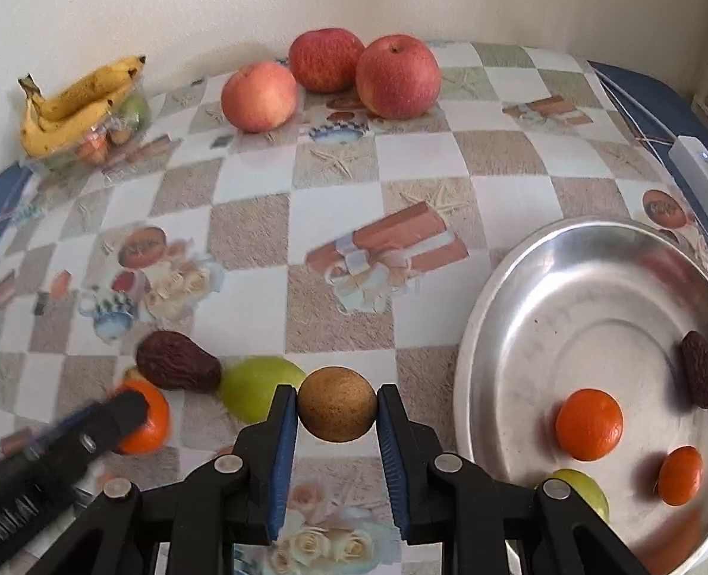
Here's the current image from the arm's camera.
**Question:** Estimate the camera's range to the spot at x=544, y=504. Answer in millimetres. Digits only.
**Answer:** 63

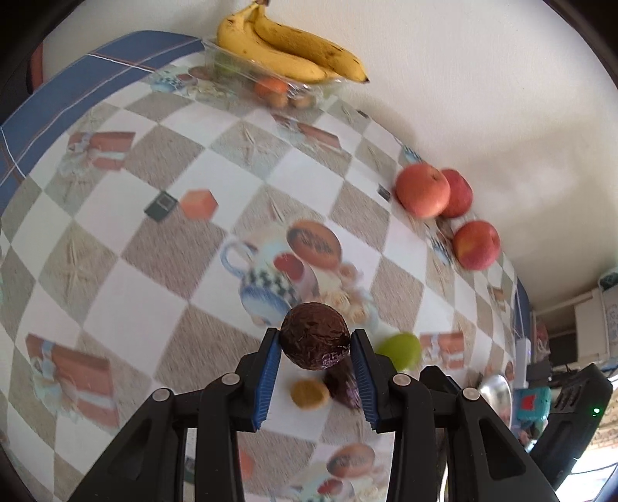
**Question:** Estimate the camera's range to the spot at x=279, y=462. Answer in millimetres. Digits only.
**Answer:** 138

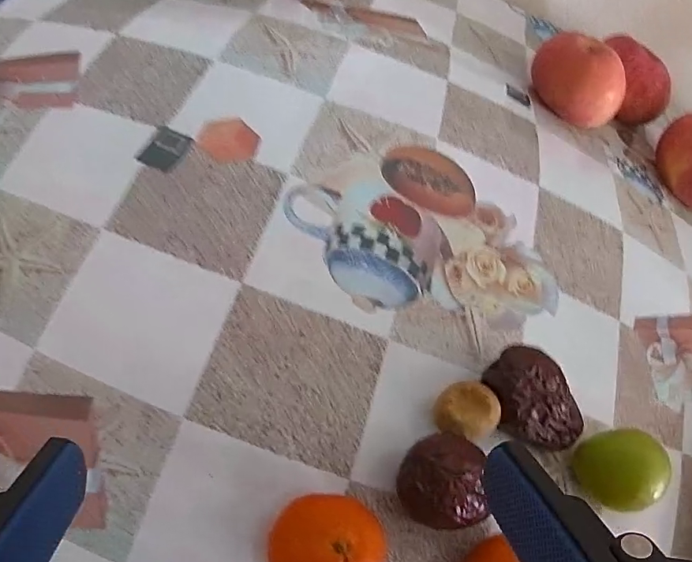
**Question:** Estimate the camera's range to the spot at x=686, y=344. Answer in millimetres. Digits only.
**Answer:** 255

